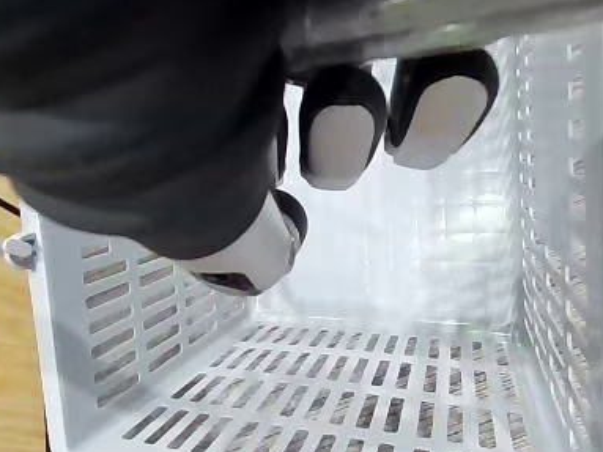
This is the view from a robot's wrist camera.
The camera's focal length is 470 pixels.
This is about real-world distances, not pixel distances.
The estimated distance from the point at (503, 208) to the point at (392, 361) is 13.6 cm.
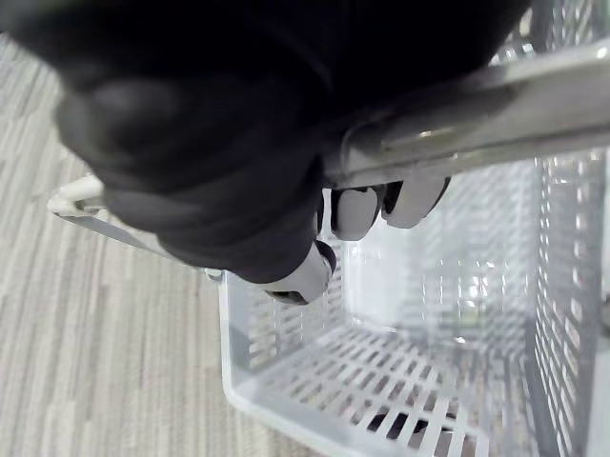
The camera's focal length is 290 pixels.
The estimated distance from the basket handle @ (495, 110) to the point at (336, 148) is 3.0 cm.
